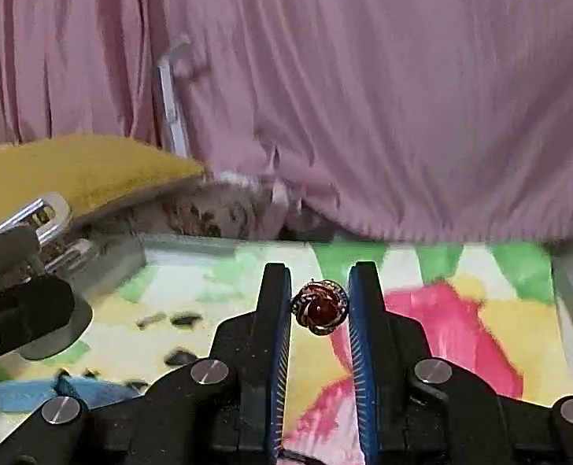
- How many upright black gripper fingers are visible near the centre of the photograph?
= There are two upright black gripper fingers.
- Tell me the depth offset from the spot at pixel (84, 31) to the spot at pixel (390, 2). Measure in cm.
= -37.7
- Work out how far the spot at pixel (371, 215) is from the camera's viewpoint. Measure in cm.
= 135.9
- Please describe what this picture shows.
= The picture shows a black gripper holding a small, shiny, reddish-brown rounded object above a brightly patterned surface, with mauve fabric hanging in the background.
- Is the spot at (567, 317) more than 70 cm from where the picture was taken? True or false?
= False
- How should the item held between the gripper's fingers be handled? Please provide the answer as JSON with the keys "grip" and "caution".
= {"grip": "Hold it gently but securely from opposite sides.", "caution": "Its smooth, rounded surface may slip or roll, so lower it fully before releasing it."}
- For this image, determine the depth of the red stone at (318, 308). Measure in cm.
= 12.3
